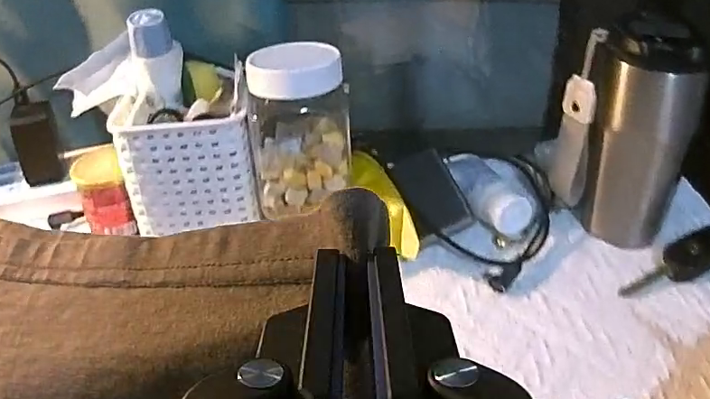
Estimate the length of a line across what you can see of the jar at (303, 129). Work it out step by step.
True size ≈ 6.5 cm
Edges: (250, 133), (348, 126)
Apparent size = √((348 − 250)² + (133 − 126)²) = 98 px
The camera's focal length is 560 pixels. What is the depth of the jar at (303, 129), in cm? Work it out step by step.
Distance from the camera = focal length × true size / apparent size = 560 × 6.5 / 98 = 37.1 cm
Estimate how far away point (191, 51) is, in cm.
40.8
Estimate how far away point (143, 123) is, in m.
0.356
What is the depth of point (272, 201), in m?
0.380
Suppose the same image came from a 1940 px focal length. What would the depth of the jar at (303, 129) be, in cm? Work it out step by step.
Distance from the camera = focal length × true size / apparent size = 1940 × 6.5 / 98 = 128.7 cm
